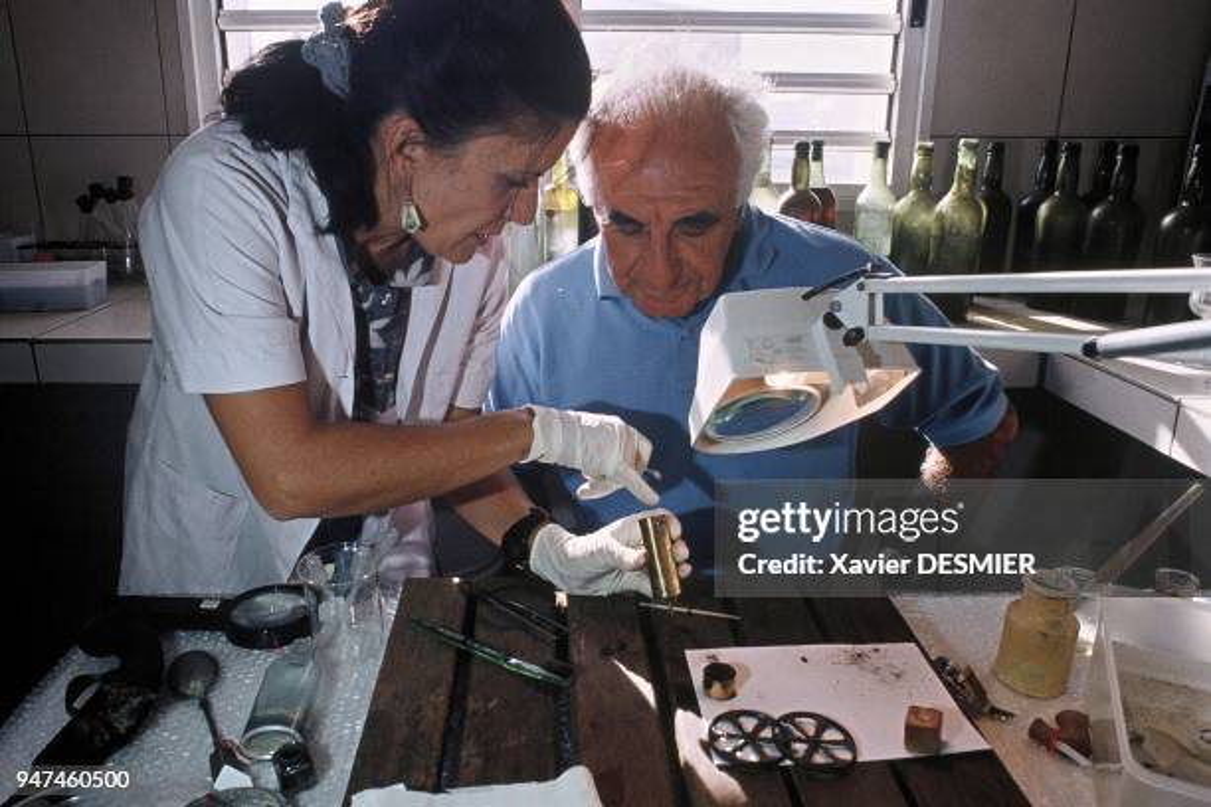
Query: Need the camera-distance difference: the green glass bottle at (958, 230) minus the pair of tweezers at (493, 655). (Unit: m) Use a full sentence.
Result: How much farther the green glass bottle at (958, 230) is than the pair of tweezers at (493, 655) from the camera: 1.12 m.
Query: The white latex glove at (602, 556) and pixel (163, 127): how much farther off is the second one? (Unit: m) Use a full sentence.
Result: How much farther pixel (163, 127) is than the white latex glove at (602, 556) from the camera: 1.13 m.
Query: Depth of pixel (365, 173) from the viewer? (Unit: m) Tell me briefly.
Result: The z-distance from the camera to pixel (365, 173) is 1.40 m.
Query: For the magnifying lens at (234, 614) and pixel (792, 465), whose distance to the camera is larger? Use a full sentence.
Result: Looking at the magnifying lens at (234, 614) and pixel (792, 465), the one further back is pixel (792, 465).
Query: Between the magnifying lens at (234, 614) and the green glass bottle at (958, 230), what's the distance? (Unit: m) Use a full sentence.
Result: Taking depth into account, the magnifying lens at (234, 614) and the green glass bottle at (958, 230) are 1.57 m apart.
